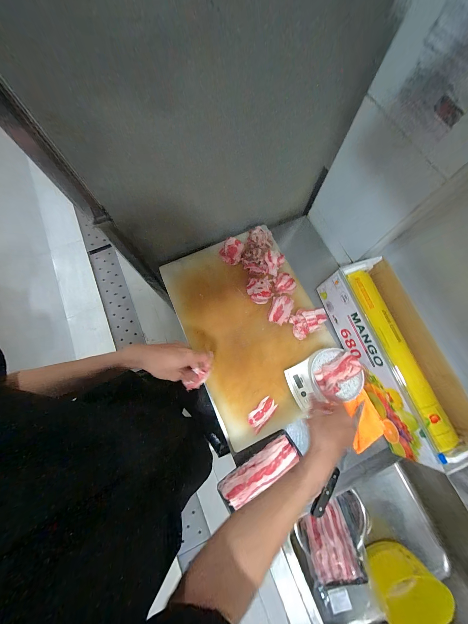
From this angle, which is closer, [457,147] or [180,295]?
[457,147]

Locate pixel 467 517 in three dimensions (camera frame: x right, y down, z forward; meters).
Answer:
(0.805, 0.709, 0.730)

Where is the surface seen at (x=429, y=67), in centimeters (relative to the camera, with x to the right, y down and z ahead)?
(32.9, -41.2, 35.8)

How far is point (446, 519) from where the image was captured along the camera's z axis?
76.3 centimetres

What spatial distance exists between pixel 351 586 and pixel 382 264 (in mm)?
946

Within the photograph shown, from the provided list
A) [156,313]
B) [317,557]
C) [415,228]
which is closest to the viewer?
[415,228]

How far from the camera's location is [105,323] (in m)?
1.506

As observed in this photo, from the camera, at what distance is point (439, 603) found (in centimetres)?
60.4

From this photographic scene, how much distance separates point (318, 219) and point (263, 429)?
0.665 m

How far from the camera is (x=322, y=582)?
0.624 m

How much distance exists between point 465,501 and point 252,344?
82.2cm

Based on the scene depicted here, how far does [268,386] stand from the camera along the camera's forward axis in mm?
599

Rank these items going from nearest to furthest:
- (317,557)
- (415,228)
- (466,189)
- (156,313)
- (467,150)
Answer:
(467,150) → (466,189) → (415,228) → (317,557) → (156,313)

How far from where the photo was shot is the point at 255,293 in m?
0.646

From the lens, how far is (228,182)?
61.2 cm

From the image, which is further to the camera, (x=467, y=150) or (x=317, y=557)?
(x=317, y=557)

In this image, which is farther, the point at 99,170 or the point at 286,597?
the point at 286,597

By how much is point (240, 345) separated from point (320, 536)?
69.4 cm

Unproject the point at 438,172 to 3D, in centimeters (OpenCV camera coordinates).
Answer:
(41.0, -27.9, 42.5)

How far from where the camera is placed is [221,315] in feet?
2.200

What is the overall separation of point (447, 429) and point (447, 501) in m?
0.568

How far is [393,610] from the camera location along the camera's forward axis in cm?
64.0

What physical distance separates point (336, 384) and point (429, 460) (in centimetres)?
22.6
